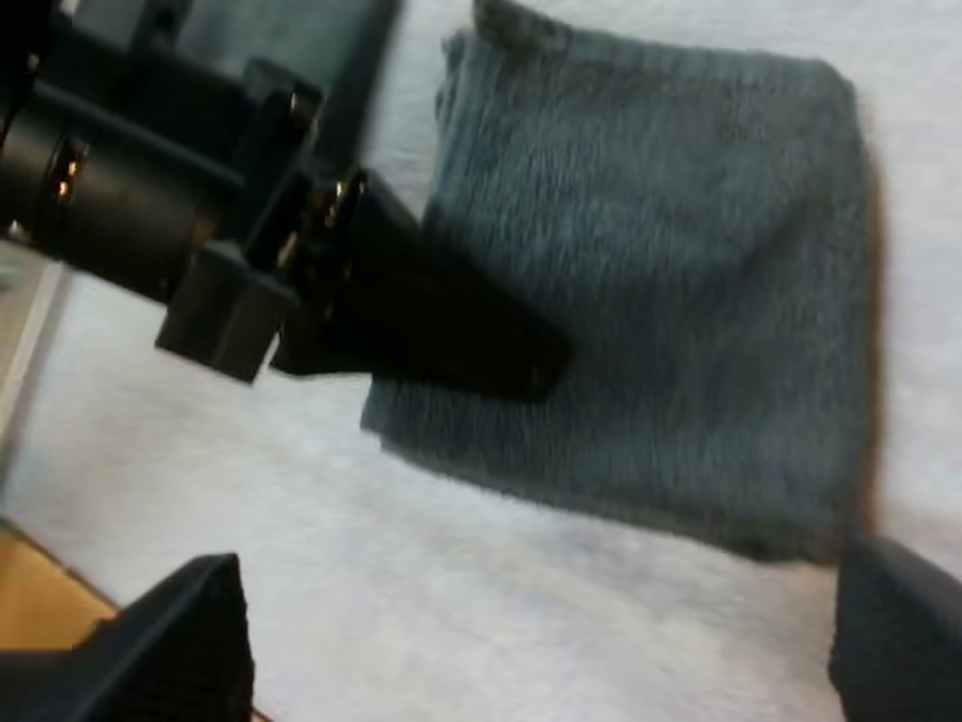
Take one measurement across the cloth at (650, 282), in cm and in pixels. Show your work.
Actual size ≈ 17.3 cm
Endpoints: (598, 514), (703, 50)
Size in the image = √((703 - 598)² + (514 - 50)²) = 476 px
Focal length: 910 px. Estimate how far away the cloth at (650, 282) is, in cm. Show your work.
Distance = focal length × actual size / size in the image = 910 × 17.3 / 476 = 33.1 cm
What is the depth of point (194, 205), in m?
0.23
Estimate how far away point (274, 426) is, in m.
0.46
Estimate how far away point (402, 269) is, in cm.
25.0
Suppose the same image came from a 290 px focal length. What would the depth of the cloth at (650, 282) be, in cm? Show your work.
Distance = focal length × actual size / size in the image = 290 × 17.3 / 476 = 10.5 cm
